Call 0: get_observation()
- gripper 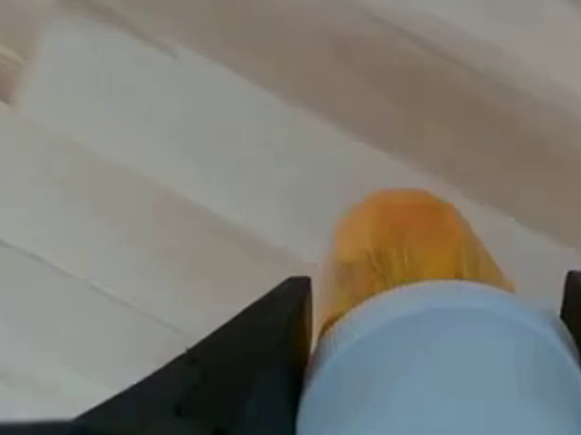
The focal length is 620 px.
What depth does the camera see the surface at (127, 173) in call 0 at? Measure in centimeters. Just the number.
20.7
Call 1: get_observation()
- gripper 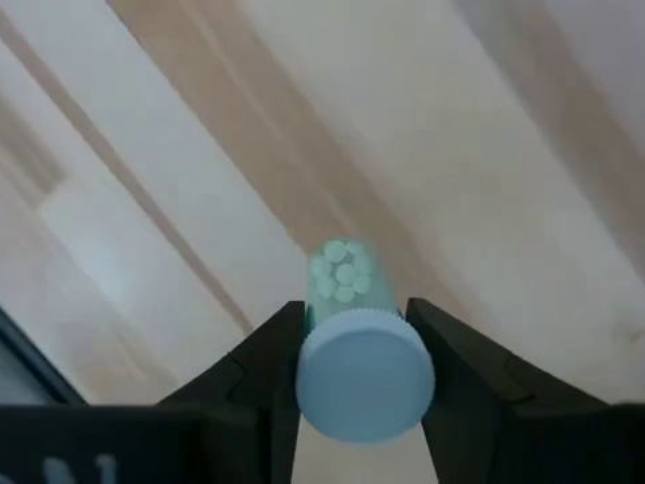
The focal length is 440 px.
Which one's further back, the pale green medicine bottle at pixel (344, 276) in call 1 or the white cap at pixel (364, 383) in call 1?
pale green medicine bottle
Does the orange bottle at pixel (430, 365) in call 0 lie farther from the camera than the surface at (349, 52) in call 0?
no
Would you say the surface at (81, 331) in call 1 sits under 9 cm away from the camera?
no
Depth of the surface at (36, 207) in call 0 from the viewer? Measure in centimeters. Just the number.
21.7
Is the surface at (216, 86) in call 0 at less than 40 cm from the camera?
yes
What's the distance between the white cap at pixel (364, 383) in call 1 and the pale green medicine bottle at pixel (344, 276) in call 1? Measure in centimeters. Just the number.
2.8
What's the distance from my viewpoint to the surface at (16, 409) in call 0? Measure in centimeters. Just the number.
24.4
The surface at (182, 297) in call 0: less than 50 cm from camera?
yes
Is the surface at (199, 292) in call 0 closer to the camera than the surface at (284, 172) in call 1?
no
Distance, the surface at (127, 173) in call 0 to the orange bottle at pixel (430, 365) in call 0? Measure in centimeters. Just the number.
14.9
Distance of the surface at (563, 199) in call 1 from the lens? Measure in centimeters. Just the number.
14.2
